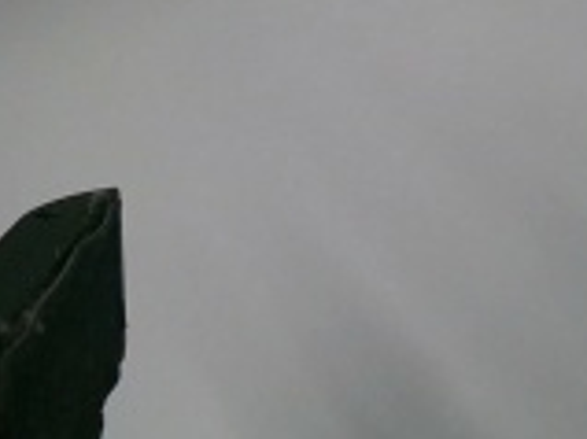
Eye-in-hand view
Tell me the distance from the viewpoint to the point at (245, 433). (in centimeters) 18.3 centimeters
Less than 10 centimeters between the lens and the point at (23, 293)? yes
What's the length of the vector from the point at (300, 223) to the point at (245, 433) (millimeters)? 57 millimeters
